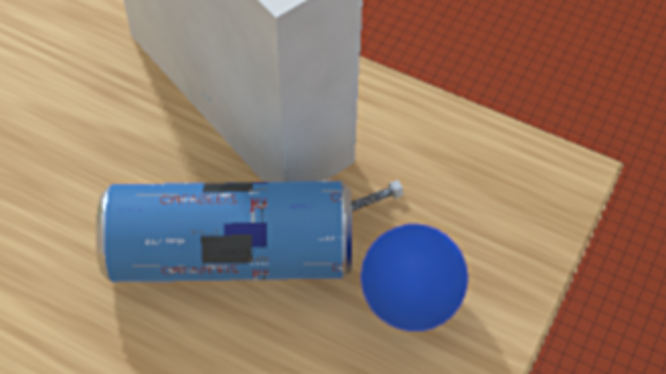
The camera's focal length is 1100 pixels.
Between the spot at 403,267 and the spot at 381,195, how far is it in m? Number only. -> 0.088
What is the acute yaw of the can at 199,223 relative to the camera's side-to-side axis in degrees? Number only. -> 1
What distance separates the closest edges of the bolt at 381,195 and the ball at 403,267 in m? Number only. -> 0.039
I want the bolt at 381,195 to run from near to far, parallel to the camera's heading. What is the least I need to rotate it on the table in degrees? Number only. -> 65
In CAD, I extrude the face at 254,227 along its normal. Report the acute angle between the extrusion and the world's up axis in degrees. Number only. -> 27
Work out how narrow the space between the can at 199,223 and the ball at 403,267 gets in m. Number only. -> 0.005
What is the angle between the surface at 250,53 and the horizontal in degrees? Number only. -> 90
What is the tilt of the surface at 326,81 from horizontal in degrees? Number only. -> 90
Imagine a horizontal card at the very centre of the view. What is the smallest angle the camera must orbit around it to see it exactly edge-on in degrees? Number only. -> 57
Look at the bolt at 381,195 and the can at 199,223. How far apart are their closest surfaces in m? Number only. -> 0.007
